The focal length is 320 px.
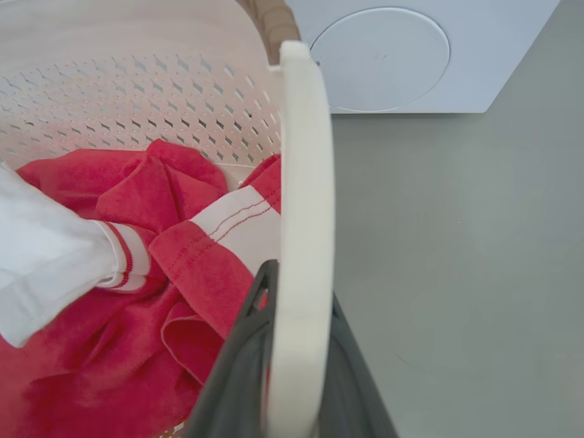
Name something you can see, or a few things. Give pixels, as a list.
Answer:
- washer [420, 48]

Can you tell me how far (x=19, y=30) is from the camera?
125 millimetres

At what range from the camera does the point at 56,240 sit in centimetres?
12.8

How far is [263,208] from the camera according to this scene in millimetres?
138

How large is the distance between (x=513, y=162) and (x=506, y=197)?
2.5cm

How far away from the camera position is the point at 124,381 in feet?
0.464

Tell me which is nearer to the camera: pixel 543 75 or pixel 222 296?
pixel 222 296

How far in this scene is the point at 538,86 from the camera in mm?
215

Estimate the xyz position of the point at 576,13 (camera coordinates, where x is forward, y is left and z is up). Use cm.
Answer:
(21.9, -20.6, 14.9)

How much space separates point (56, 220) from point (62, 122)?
0.245ft

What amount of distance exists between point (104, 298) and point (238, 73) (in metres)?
0.117

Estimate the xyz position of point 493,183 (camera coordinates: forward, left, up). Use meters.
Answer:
(0.211, -0.135, 0.024)

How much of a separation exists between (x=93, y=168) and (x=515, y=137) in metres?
0.269

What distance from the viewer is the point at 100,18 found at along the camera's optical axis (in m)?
0.120

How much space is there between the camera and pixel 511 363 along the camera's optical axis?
19.3 cm

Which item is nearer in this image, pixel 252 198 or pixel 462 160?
pixel 252 198

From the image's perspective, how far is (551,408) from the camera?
18.4 centimetres

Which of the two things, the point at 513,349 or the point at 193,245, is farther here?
the point at 513,349
